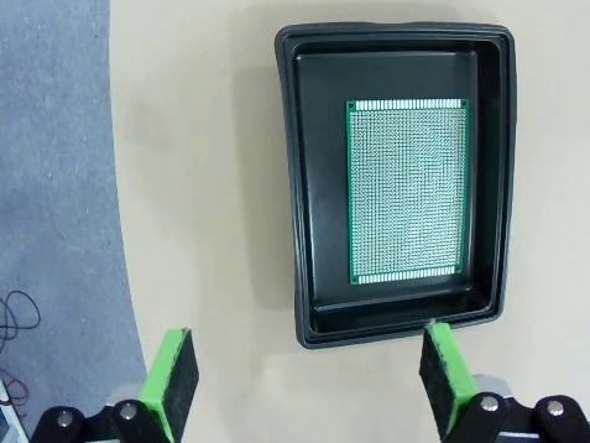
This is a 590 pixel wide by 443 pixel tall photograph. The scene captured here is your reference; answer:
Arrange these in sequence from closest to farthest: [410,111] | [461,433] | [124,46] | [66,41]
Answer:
1. [461,433]
2. [124,46]
3. [410,111]
4. [66,41]

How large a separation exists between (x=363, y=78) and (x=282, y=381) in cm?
22.0

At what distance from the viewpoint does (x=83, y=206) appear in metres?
1.139

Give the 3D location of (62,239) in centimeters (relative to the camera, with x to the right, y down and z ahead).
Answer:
(-66.7, 5.7, 116.6)

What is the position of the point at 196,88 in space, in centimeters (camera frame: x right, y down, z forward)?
(-5.8, -7.8, 25.0)

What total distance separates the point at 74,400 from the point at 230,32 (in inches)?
59.68

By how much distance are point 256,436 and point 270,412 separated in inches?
1.16

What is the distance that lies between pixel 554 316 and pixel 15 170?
50.65 inches

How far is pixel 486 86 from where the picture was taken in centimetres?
25.0

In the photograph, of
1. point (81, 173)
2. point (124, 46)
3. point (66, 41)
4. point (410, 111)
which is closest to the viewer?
point (124, 46)

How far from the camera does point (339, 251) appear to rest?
0.288 metres

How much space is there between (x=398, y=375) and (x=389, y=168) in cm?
16.3

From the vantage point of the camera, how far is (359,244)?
28.8 cm

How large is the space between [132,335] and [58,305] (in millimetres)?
252

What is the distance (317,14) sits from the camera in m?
0.242

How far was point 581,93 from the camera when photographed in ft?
0.875

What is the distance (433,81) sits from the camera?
0.257 m

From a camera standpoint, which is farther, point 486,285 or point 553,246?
point 553,246

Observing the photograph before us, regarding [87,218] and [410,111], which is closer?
[410,111]

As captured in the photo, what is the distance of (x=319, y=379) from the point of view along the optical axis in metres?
0.322

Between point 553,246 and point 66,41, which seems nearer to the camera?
point 553,246

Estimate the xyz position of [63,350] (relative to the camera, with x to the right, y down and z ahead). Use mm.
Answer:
(-750, 424, 1280)

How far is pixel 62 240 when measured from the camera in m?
1.166
